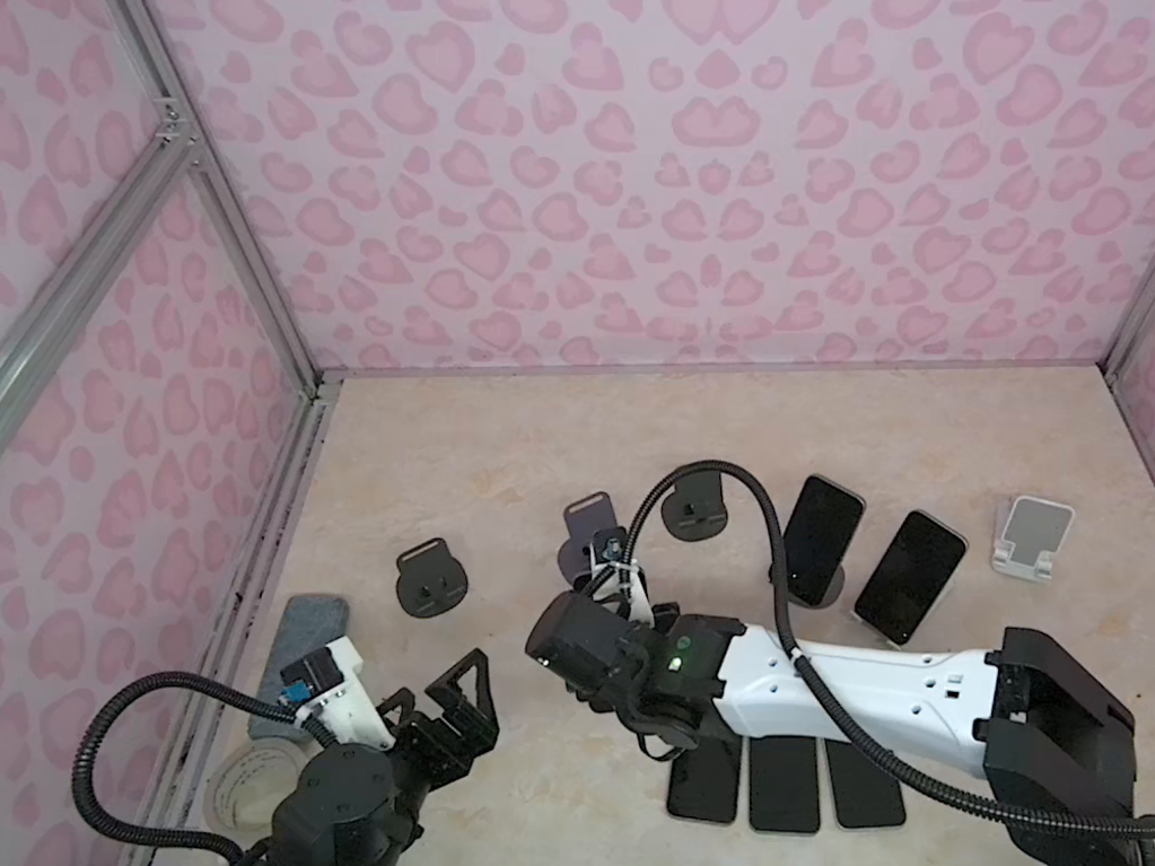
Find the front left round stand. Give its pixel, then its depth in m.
(429, 583), 0.961 m
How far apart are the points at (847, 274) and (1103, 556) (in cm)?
48.1
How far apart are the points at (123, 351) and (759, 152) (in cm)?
73.3
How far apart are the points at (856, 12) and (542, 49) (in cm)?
33.7
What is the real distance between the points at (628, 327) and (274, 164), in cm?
48.7
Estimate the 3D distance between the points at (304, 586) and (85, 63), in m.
0.584
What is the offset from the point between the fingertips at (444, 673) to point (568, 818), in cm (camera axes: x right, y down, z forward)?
9.5, 17.3, 10.8
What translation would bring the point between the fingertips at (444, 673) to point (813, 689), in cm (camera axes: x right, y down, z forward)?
28.6, -4.4, -19.6
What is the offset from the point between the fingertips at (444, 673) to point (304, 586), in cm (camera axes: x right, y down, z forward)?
-24.0, -2.8, 27.7
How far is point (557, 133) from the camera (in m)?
0.985
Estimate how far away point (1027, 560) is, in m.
1.004
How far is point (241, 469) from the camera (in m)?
1.098
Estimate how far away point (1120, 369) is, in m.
1.245
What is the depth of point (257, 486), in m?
1.138
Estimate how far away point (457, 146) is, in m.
0.995
